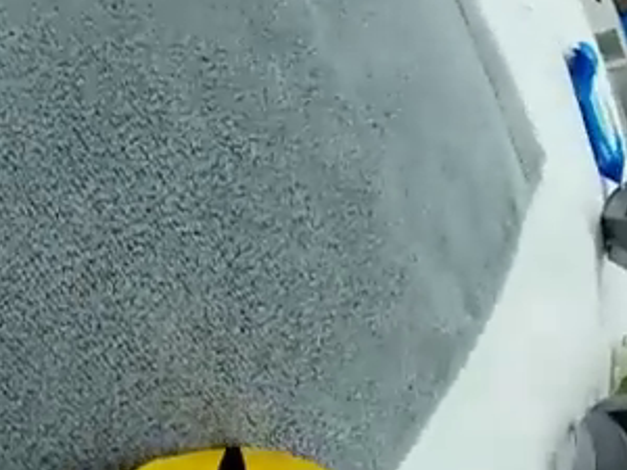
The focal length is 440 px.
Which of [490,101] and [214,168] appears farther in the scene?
[490,101]

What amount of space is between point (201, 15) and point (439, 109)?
12.5cm

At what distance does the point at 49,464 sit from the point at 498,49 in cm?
34.0

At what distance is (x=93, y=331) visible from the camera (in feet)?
0.30

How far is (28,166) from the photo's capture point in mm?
81

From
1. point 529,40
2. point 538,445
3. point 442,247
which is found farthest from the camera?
point 529,40

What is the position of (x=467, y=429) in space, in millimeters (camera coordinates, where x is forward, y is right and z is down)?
(205, 84, 98)

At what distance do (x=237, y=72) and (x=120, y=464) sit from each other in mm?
117

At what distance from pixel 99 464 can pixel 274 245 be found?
0.260 ft

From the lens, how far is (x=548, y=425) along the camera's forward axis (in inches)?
11.73

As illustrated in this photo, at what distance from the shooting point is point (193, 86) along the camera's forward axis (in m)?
0.12

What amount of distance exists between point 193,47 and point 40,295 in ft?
0.27

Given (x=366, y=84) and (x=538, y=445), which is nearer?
(x=366, y=84)

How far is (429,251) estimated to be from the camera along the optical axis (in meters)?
0.18

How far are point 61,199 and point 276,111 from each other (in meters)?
0.07

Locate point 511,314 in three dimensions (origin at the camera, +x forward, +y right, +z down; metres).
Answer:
(0.243, 0.120, 0.045)

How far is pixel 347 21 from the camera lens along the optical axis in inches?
6.50

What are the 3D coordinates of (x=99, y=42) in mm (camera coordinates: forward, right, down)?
(98, -54, -52)

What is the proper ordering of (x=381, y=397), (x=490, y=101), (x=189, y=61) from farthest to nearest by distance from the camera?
(x=490, y=101), (x=381, y=397), (x=189, y=61)

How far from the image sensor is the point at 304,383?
0.439ft

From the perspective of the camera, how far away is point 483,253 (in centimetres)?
21.9

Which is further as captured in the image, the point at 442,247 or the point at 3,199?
the point at 442,247

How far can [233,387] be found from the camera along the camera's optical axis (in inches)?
4.61
